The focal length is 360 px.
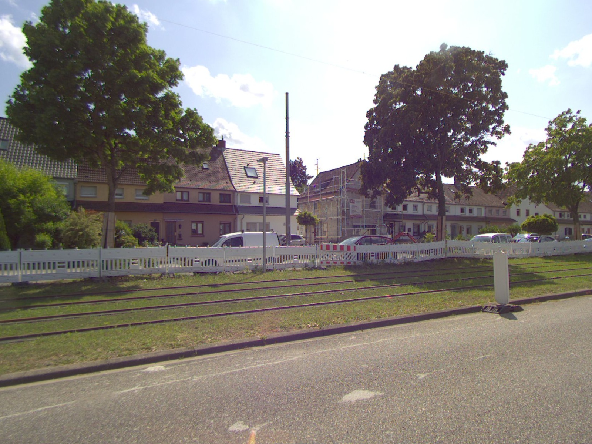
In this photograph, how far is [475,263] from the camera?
18200 mm

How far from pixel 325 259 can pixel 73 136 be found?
35.7ft

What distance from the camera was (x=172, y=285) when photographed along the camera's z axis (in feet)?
36.5

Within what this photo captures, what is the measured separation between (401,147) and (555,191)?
18.7 meters

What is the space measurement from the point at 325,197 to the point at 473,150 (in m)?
20.3

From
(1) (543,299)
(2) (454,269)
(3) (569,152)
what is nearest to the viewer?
(1) (543,299)

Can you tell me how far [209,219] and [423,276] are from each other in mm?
23512

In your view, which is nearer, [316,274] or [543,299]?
[543,299]

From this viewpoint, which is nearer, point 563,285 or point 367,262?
point 563,285

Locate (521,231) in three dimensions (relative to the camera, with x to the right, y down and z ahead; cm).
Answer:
(2888, 113, 4605)

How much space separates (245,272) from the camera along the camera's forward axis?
13.9 metres

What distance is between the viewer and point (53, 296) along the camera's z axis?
9443 mm

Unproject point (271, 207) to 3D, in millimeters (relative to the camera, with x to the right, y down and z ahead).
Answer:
(-2448, -1334, 35710)

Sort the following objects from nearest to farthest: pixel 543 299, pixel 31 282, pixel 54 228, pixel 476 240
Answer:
pixel 543 299 → pixel 31 282 → pixel 54 228 → pixel 476 240

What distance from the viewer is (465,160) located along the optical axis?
2339 centimetres

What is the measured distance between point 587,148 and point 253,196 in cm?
2819

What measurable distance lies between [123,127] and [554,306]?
12.9 metres

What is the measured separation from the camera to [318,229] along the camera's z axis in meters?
42.7

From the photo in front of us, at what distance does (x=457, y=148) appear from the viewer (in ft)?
68.0

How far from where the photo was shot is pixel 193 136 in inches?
558

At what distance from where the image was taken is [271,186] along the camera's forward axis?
36.3 m

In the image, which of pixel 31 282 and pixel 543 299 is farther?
pixel 31 282

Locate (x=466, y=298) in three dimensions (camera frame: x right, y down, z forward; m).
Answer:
(3.91, 1.69, 8.28)
